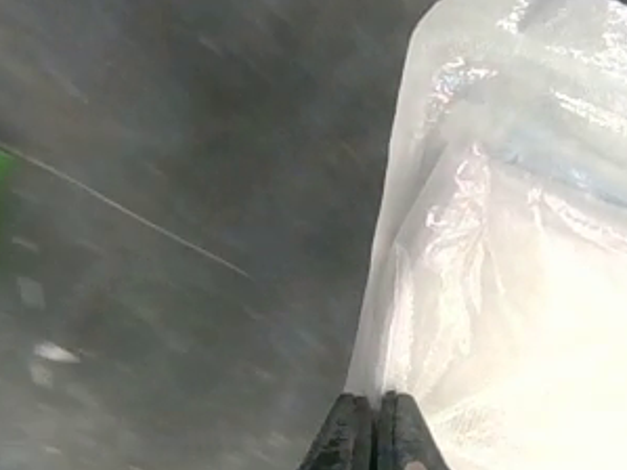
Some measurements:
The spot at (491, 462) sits 159 millimeters from the camera.
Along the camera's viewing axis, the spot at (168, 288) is 249 millimeters out.
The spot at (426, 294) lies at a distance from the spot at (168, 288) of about 111 millimeters.
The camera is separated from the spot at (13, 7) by 240 millimeters.
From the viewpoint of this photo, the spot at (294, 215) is 252 millimeters away.
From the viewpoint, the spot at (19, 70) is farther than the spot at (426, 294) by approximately 86 millimeters.
